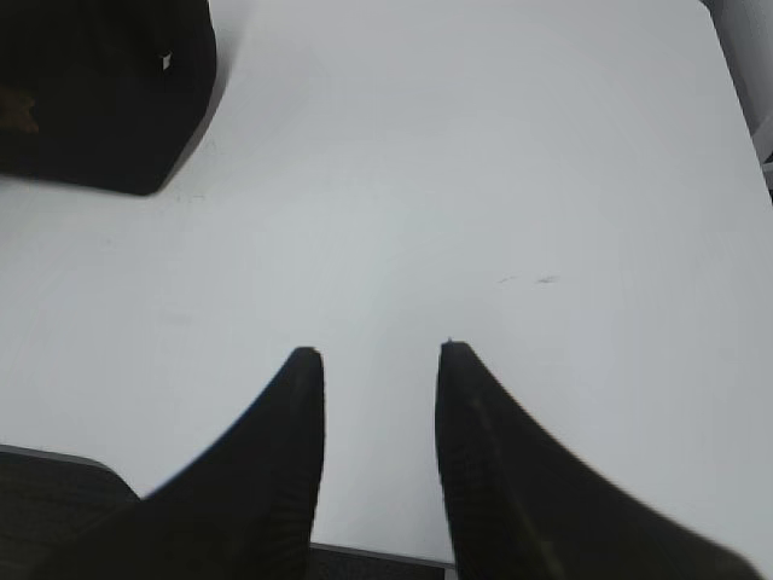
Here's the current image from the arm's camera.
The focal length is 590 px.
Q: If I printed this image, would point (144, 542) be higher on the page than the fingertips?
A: no
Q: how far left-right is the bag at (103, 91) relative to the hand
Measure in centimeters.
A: left 16.8 cm
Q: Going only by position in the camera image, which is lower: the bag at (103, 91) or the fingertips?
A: the fingertips
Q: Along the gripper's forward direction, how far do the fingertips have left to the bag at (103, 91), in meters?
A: 0.287 m
